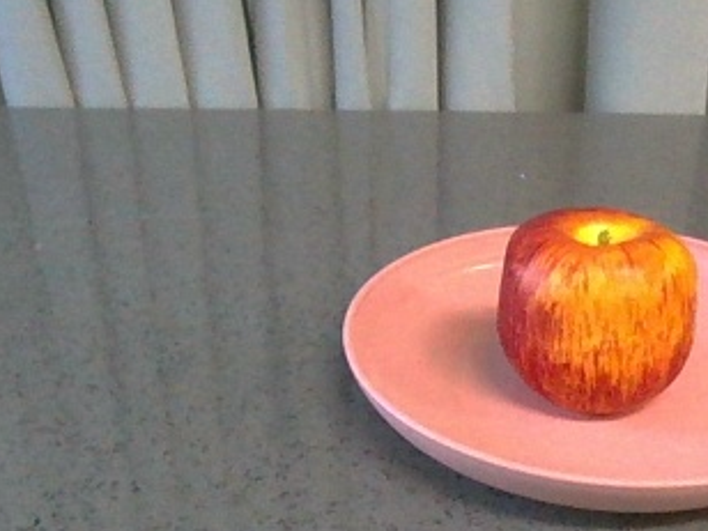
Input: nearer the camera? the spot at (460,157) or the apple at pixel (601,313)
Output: The apple at pixel (601,313)
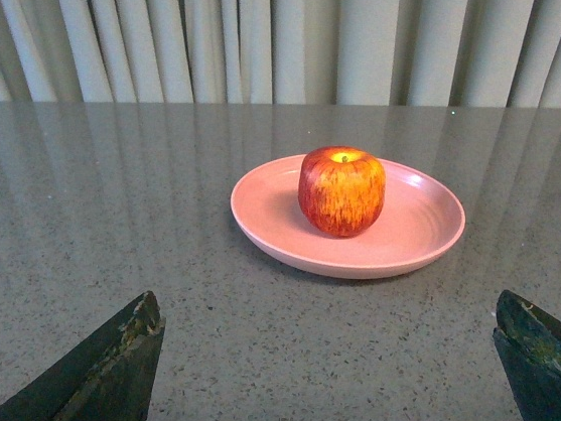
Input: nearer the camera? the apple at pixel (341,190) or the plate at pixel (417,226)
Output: The apple
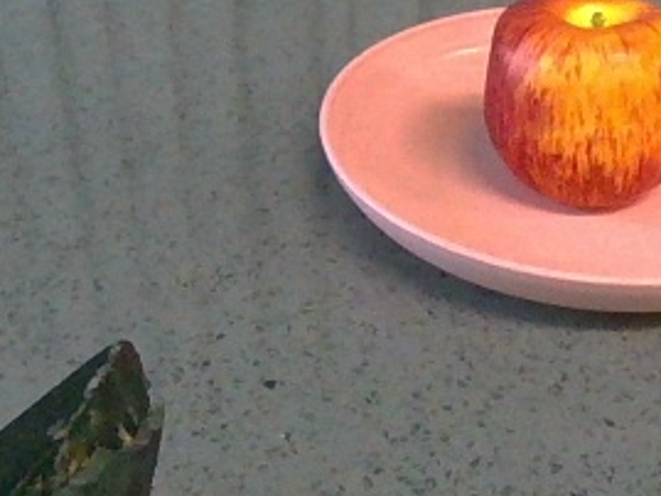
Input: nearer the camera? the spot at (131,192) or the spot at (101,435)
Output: The spot at (101,435)
